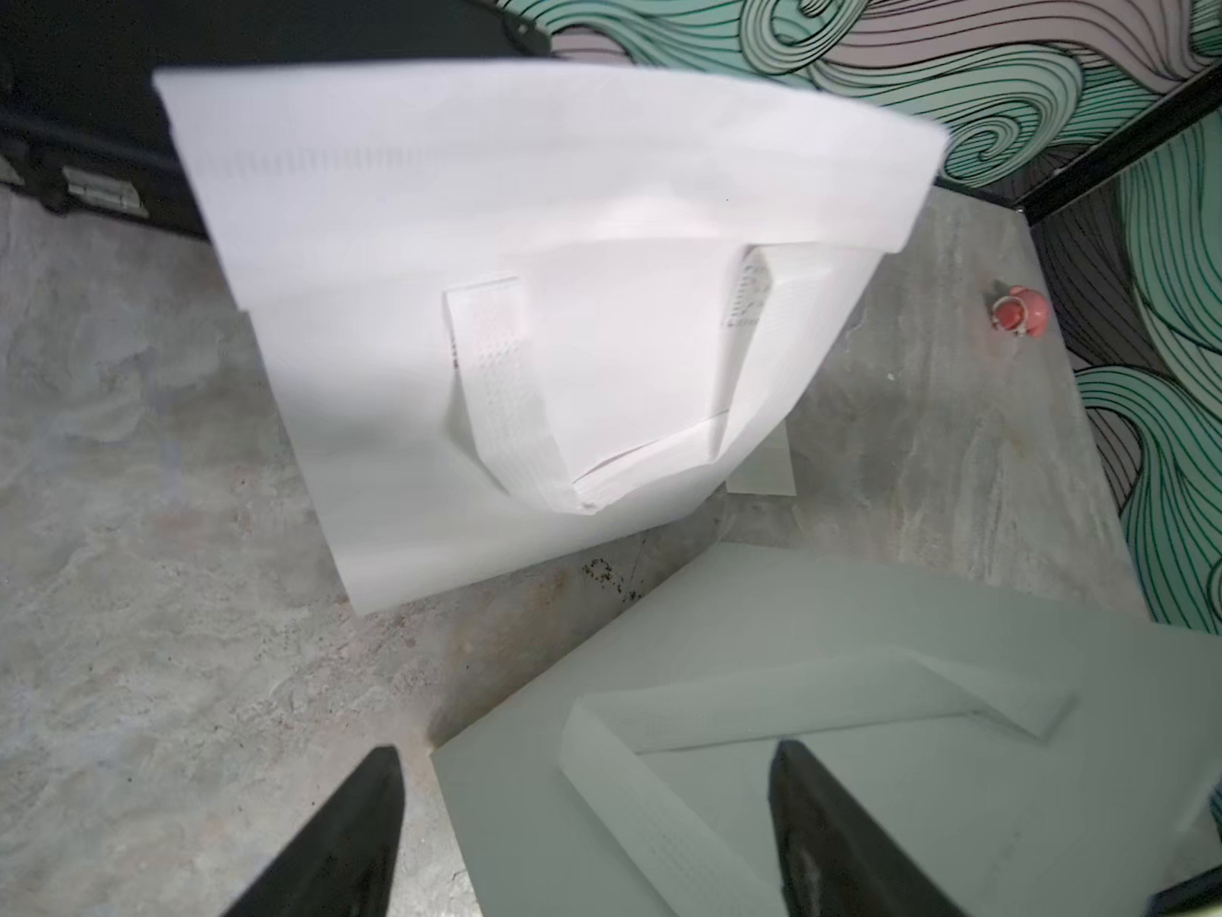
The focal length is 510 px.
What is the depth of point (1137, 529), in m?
0.62
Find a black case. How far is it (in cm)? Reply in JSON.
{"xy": [38, 78], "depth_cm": 25.9}
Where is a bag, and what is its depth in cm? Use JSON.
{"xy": [547, 265], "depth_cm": 15.5}
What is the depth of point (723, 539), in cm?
39.4
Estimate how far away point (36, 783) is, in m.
0.24
